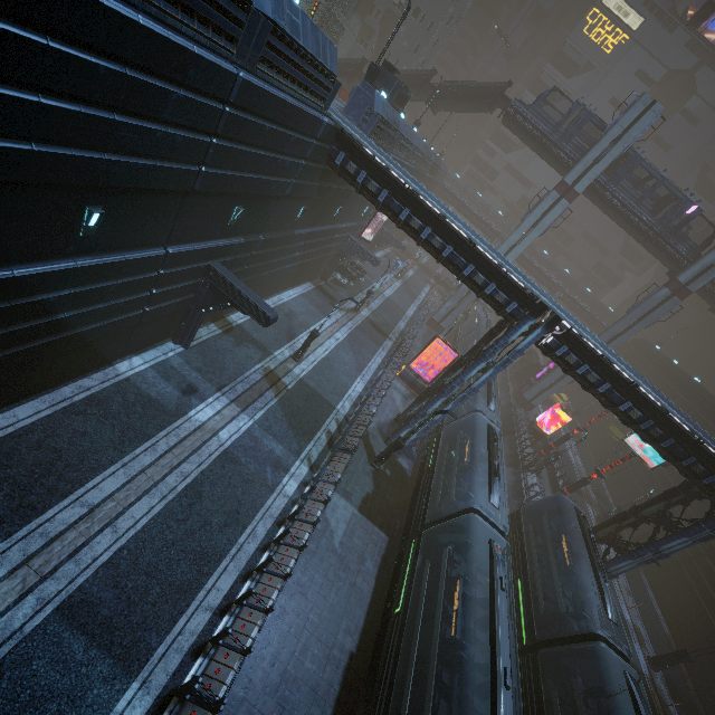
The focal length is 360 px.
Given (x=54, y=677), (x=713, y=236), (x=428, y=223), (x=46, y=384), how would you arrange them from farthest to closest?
1. (x=713, y=236)
2. (x=428, y=223)
3. (x=46, y=384)
4. (x=54, y=677)

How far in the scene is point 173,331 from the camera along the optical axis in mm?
17547

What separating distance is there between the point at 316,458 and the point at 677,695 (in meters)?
27.8

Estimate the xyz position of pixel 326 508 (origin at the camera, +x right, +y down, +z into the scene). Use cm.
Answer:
(-141, 695, 1641)

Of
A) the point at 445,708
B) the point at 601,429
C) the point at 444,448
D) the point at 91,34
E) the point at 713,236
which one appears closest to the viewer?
the point at 91,34

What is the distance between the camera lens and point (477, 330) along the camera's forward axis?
127ft

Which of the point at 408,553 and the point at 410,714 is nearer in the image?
the point at 410,714

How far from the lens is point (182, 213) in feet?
39.6

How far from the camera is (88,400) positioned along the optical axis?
13398 mm

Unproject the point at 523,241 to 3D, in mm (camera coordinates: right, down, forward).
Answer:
(16837, -11735, 36281)

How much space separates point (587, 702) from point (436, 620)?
7.17 m

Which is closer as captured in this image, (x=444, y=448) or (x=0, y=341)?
(x=0, y=341)

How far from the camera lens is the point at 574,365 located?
17047 mm

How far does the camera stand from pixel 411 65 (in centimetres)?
5219

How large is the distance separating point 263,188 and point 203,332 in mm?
8658

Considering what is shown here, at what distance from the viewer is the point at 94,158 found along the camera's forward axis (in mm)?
8016

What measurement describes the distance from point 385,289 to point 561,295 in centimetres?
3638

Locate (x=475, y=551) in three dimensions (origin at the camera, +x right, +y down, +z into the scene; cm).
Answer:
(503, 826, 1524)

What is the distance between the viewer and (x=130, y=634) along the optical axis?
32.2 ft

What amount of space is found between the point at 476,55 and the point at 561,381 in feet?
251

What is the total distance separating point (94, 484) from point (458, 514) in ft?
45.0

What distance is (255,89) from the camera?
10492 mm
